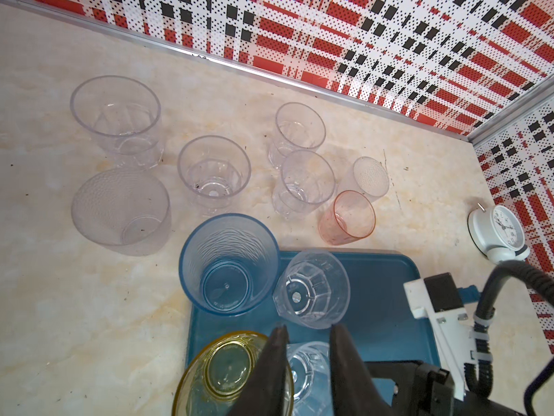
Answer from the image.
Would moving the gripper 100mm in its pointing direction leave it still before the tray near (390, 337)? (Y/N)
Y
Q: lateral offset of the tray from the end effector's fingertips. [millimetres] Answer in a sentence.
The arm's lateral step to align the jaws with the tray is 137mm right.
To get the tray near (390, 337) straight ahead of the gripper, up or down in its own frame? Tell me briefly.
Move the gripper down.
